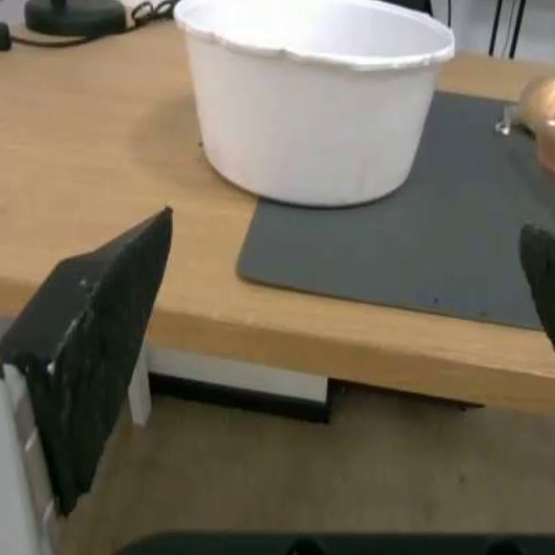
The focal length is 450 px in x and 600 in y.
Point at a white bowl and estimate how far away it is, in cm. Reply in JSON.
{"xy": [314, 80], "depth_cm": 30.4}
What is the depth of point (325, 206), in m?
0.355
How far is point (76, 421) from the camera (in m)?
0.084
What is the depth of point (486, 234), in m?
0.345
